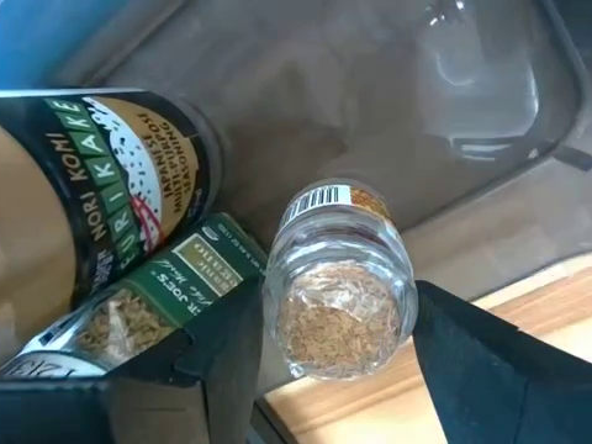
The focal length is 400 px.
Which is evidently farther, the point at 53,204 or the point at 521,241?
the point at 521,241

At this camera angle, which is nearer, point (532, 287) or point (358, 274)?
point (358, 274)

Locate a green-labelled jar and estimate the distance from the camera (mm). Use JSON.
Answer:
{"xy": [156, 290], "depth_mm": 110}

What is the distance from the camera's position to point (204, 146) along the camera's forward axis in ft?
0.481

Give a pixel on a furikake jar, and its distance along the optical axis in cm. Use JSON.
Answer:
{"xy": [88, 160], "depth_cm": 9.2}

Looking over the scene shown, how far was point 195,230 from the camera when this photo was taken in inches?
5.46

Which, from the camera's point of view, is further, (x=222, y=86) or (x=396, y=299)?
(x=222, y=86)

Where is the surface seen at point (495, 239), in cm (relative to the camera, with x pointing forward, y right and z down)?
(15.3, 7.7, 0.7)

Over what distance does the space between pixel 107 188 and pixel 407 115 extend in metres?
0.103

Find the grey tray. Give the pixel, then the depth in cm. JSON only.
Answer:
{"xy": [482, 111], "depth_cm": 13.9}

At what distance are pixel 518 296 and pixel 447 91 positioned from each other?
0.086m

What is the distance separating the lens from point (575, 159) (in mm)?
139

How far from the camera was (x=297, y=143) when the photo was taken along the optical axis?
0.156 meters

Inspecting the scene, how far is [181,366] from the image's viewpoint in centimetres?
6.1

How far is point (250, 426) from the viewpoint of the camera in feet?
0.634

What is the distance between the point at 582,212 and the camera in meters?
0.144

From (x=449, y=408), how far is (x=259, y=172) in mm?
111

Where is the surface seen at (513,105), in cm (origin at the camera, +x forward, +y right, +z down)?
(13.7, 7.5, -4.0)

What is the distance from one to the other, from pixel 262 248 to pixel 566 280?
0.122m

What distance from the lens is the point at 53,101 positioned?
0.318 ft
